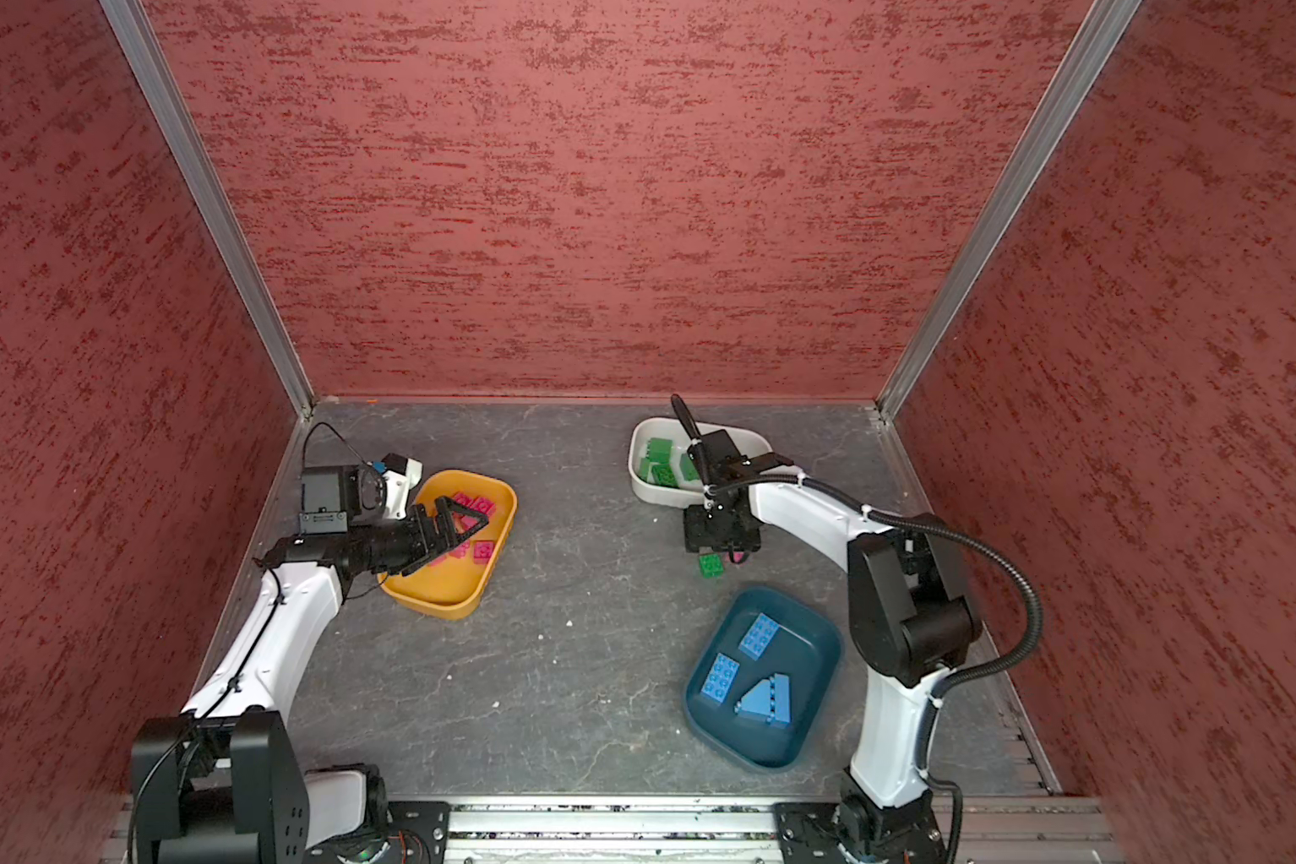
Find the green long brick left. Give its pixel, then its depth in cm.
(655, 471), 111.8 cm
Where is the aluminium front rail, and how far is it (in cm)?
(1039, 835), 76.8 cm
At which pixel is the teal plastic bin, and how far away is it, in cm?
(807, 645), 91.5 cm
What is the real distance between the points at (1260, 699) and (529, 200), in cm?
103.5
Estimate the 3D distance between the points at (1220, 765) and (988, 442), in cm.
50.5
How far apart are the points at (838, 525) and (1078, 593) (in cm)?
48.5
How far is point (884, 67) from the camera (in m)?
0.816
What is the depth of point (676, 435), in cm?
117.2
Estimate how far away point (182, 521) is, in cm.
88.5
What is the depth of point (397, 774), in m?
0.798
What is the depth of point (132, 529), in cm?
78.4
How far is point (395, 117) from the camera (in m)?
0.860
